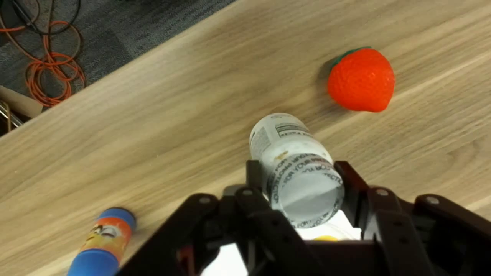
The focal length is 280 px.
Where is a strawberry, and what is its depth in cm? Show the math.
Position in the image: (362, 80)
Edges: (345, 53), (374, 112)
Size in pixels = √((374 − 345)² + (112 − 53)²) = 66 px
True size ≈ 4.7 cm
Depth = focal length × true size ÷ size in pixels = 280 × 4.7 ÷ 66 = 19.9 cm
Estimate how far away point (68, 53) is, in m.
1.18
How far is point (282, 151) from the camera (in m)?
0.16
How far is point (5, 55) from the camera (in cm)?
116.1
